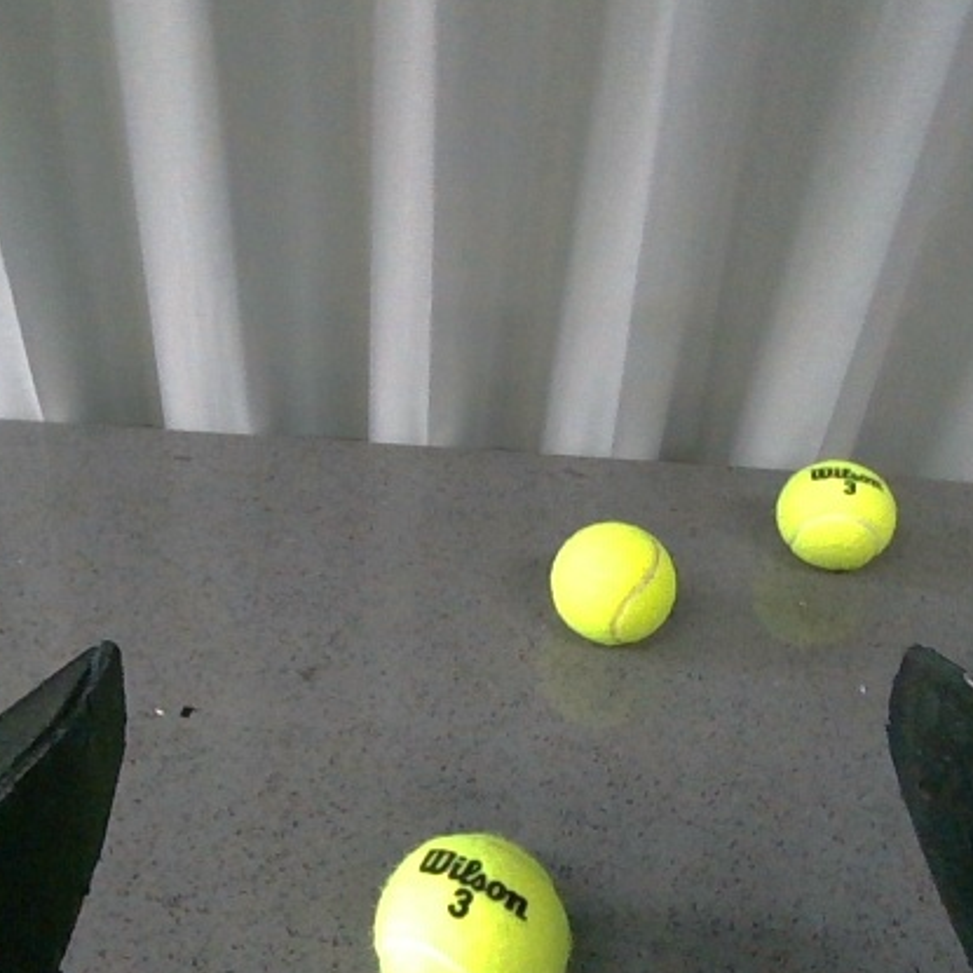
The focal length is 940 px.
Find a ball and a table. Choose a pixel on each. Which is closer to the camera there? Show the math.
Ball: pixel (470, 936), depth ≈ 30.3 cm
Table: pixel (17, 545), depth ≈ 57.0 cm
Depths: 30.3 < 57.0
Answer: ball
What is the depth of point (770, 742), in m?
0.455
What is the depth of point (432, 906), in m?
0.312
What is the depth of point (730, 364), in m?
0.668
